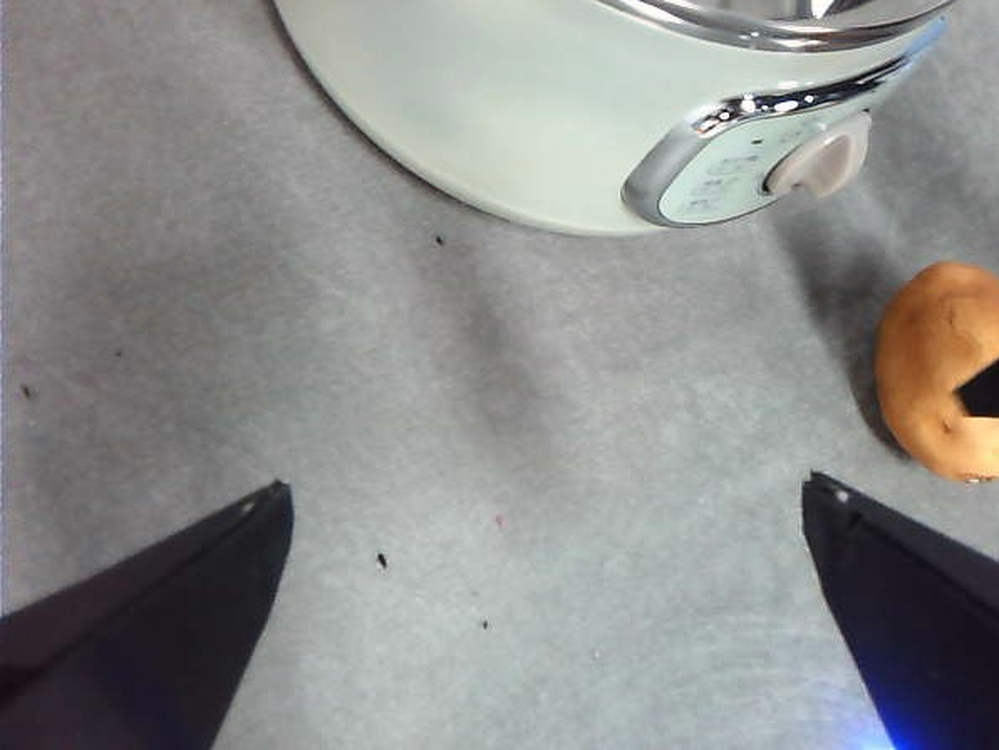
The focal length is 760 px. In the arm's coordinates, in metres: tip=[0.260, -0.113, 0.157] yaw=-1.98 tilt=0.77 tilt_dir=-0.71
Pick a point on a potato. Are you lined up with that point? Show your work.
Potato: pixel (956, 317)
Where the gripper would land, going straight down: (430, 573)
Error right in the picture ≈ 0.202 m
Error up in the picture ≈ 0.101 m
Picture right, in the arm's axes = (cos(yaw), sin(yaw)) = (cos(-1.98), sin(-1.98)) = (-0.398, -0.917)
Picture up, in the arm's axes = (-sin(yaw), cos(yaw)) = (0.917, -0.398)
Move = error right · picture right + error up · picture up = 0.202 · (-0.398, -0.917) + 0.101 · (0.917, -0.398) = (0.012, -0.225) m
New position = tip + move = (0.260, -0.113) + (0.012, -0.225) = (0.272, -0.338) m
Length of the move = √(0.012² + (-0.225)²) = 0.225 m
Lined up (within 0.02 m)? 0.225 ≥ 0.02, so no
